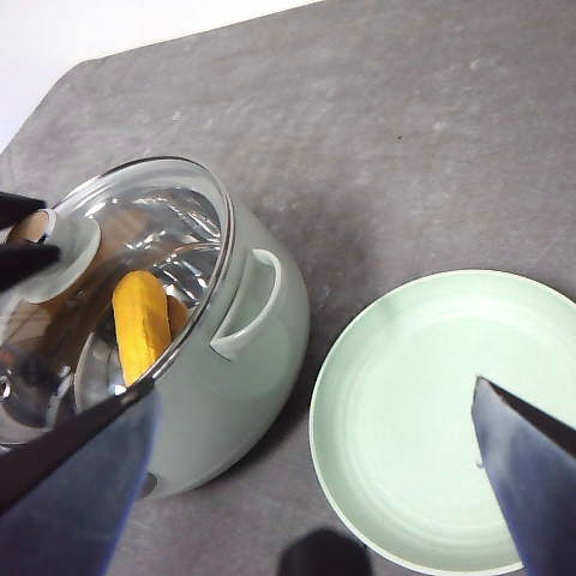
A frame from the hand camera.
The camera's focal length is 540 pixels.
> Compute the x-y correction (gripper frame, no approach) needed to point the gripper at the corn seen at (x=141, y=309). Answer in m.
left by 0.139 metres, down by 0.100 metres
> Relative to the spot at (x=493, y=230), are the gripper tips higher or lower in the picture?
lower
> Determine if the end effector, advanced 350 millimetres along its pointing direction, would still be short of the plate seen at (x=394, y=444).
nope
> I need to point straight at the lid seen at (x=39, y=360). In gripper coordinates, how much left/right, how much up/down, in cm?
left by 22.9 centimetres, down by 14.8 centimetres
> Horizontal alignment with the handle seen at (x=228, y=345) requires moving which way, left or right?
left
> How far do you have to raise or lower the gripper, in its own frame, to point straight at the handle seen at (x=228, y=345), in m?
down by 0.080 metres
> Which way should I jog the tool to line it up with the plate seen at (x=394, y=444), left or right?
right
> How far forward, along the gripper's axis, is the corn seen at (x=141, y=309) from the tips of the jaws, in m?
about 0.280 metres
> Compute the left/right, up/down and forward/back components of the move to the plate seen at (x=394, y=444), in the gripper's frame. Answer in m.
right by 0.053 metres, down by 0.162 metres, forward by 0.190 metres
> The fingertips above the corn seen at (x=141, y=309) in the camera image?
nope
